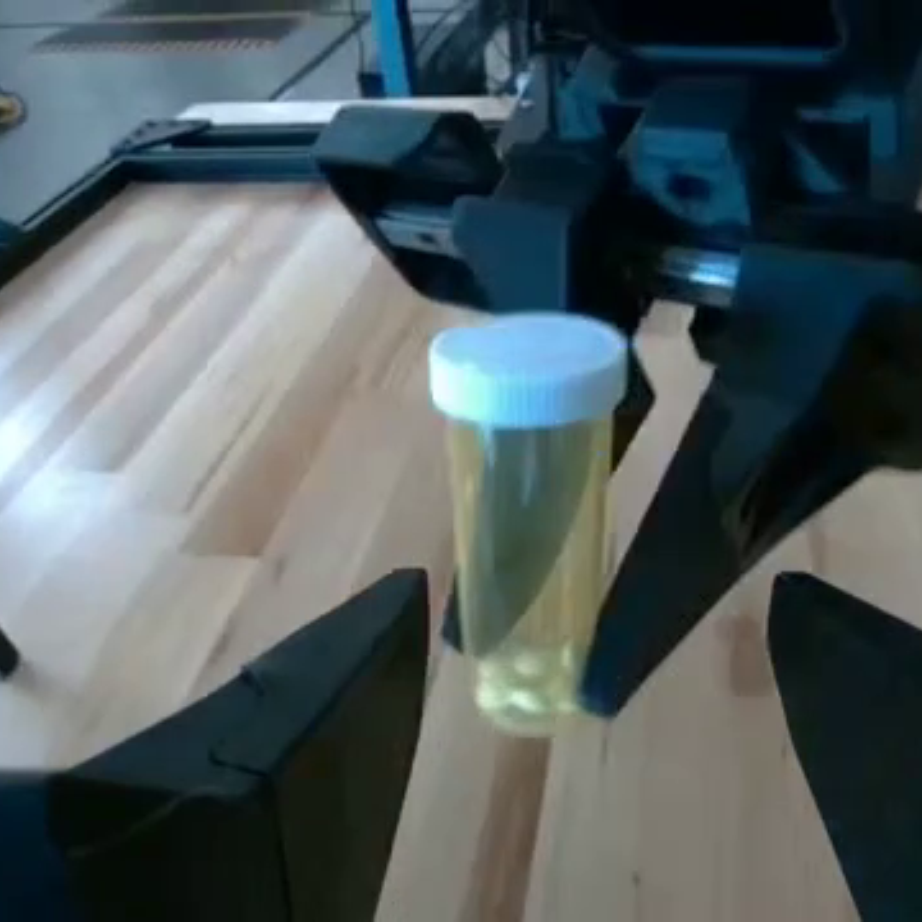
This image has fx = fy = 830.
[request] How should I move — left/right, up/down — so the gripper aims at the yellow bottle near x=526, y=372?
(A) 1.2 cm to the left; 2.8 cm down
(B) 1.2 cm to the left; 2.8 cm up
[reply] B
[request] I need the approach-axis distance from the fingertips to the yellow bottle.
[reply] 1.8 cm
